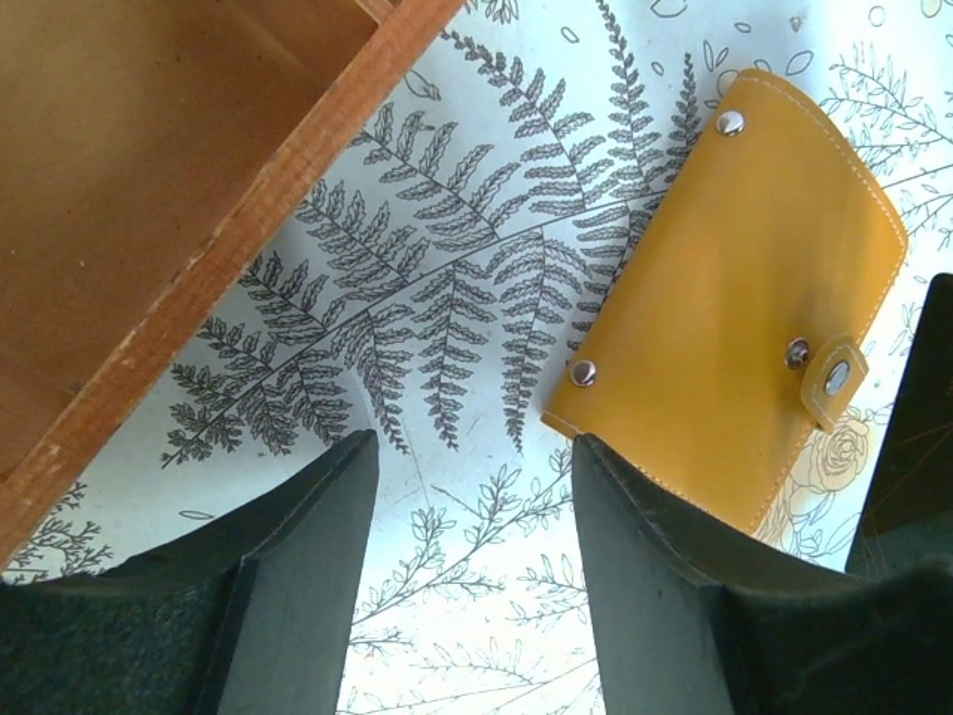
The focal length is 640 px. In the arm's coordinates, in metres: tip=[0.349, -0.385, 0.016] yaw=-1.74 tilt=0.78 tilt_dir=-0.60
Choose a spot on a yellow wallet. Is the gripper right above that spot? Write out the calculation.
Yellow wallet: at (715, 365)
Going straight down, the gripper lands at: (458, 432)
Error right in the picture ≈ 0.068 m
Error up in the picture ≈ 0.015 m
Picture right, in the arm's axes = (cos(yaw), sin(yaw)) = (cos(-1.74), sin(-1.74)) = (-0.168, -0.986)
Picture up, in the arm's axes = (-sin(yaw), cos(yaw)) = (0.986, -0.168)
Move = error right × picture right + error up × picture up = 0.068 × (-0.168, -0.986) + 0.015 × (0.986, -0.168) = (0.003, -0.070) m
New position = tip + move = (0.349, -0.385) + (0.003, -0.070) = (0.352, -0.455) m
Length of the move = √(0.003² + (-0.070)²) = 0.070 m
Lined up (within 0.02 m)? 0.070 ≥ 0.02, so no
